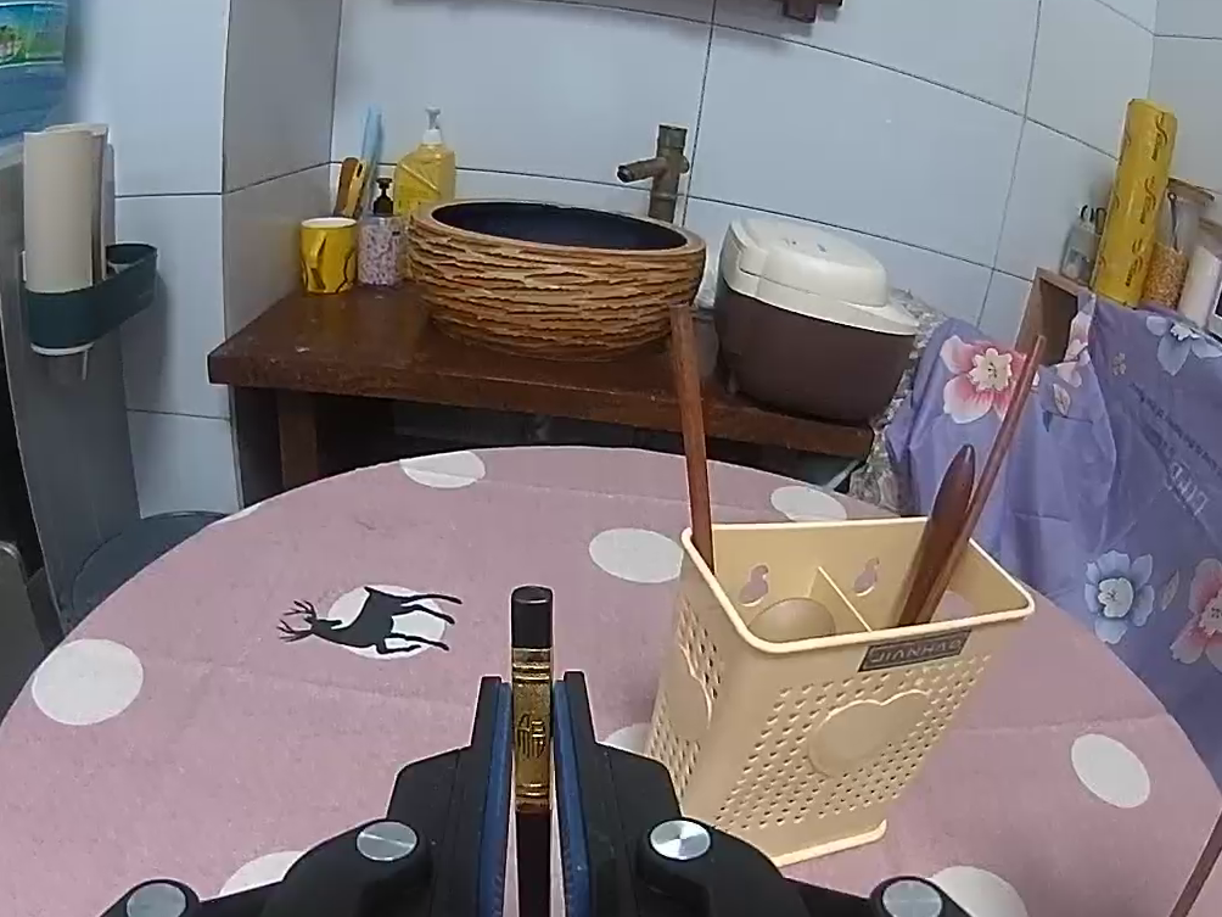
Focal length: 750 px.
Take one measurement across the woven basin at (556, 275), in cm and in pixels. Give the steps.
Physical size ~ 36.1 cm
Opposite edges: (402, 262), (692, 301)
Size in the image = sqrt((692 - 402)**2 + (301 - 262)**2) = 293 px
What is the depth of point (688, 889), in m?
0.07
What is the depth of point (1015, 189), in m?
1.05
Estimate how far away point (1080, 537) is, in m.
0.81
